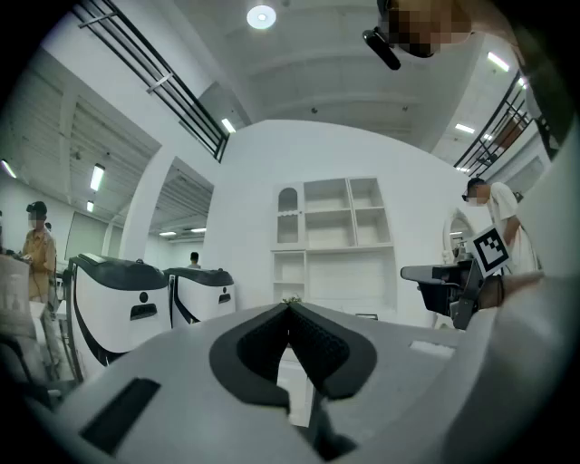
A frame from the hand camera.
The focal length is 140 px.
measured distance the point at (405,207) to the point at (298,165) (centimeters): 133
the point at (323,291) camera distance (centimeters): 120
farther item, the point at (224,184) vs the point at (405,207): point at (224,184)
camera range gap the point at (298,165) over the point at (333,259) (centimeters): 38
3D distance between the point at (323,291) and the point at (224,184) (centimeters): 200
